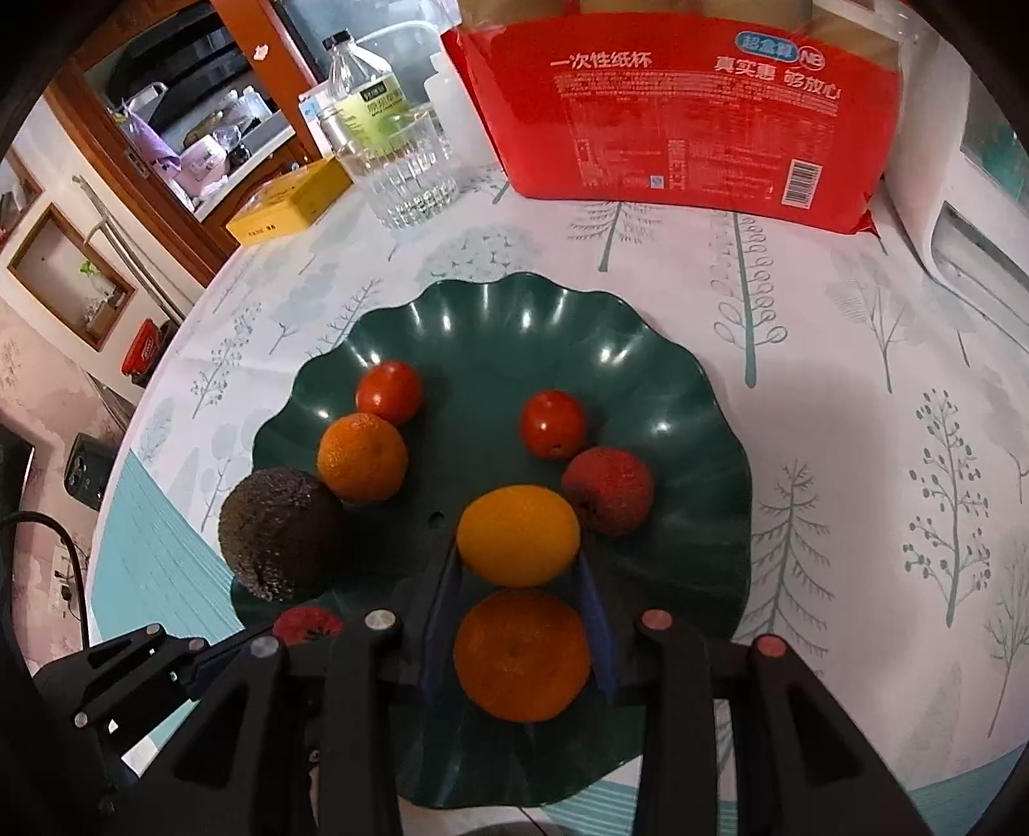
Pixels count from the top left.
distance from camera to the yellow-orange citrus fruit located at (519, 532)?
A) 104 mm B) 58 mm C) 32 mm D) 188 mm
A)

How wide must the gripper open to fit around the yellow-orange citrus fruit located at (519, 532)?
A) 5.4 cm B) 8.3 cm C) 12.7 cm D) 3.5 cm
D)

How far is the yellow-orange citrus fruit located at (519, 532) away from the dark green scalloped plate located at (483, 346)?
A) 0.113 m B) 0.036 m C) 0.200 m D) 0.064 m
A)

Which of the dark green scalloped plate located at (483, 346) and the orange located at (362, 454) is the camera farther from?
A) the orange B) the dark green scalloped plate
B)

